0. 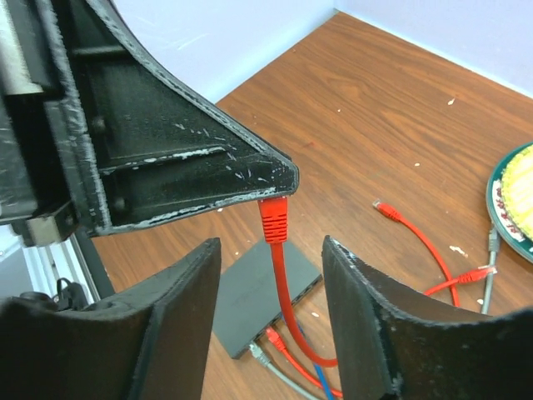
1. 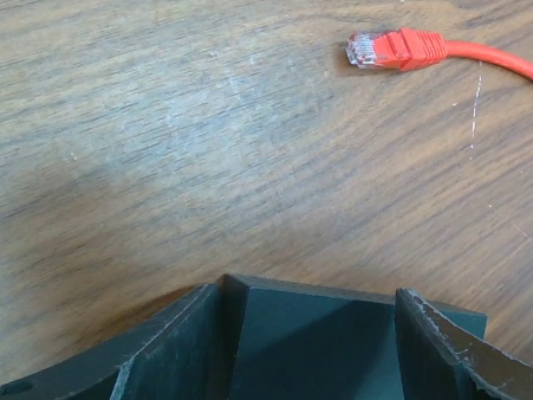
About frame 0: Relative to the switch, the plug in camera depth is closer.
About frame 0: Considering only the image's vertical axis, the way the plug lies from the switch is up.
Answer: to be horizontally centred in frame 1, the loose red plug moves left.
